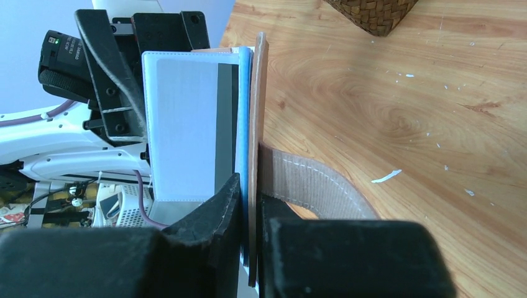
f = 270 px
What left-right shift would put the TCP in line with the brown wicker basket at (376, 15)?
A. 13 centimetres left B. 13 centimetres right

B.

How far past the fingertips, in the pointing direction, is the brown wicker basket?
A. 77 centimetres B. 10 centimetres C. 20 centimetres D. 39 centimetres

C.

